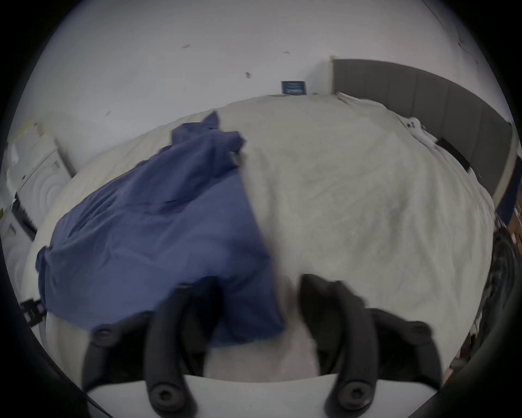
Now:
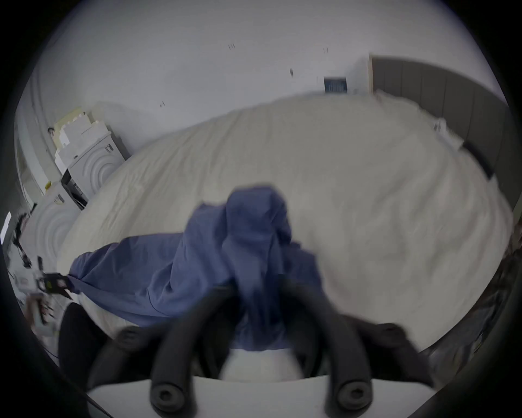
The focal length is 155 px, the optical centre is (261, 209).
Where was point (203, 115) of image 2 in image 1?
[151, 123]
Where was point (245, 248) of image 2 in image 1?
moved
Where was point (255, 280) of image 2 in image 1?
moved
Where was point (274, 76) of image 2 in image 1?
[229, 78]
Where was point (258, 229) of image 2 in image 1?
moved
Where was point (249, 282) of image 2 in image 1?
moved
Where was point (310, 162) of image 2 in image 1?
[278, 170]
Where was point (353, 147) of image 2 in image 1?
[332, 148]
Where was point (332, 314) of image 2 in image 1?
on the gripper
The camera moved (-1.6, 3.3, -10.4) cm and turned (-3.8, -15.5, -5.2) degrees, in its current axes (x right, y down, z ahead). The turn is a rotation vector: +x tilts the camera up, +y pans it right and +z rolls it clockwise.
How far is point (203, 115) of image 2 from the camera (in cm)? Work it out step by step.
Match in image 1: (151, 123)
Lens distortion: too large to triangulate
Depth ≈ 97.5 cm
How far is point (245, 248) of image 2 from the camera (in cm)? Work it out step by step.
Match in image 1: it moved, so can't triangulate
Depth ≈ 11.0 cm
